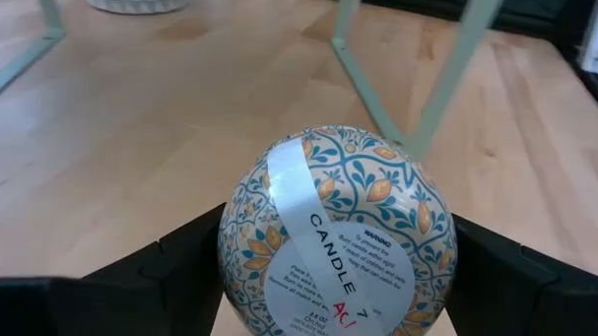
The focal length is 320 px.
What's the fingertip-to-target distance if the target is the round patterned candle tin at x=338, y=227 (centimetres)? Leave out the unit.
4
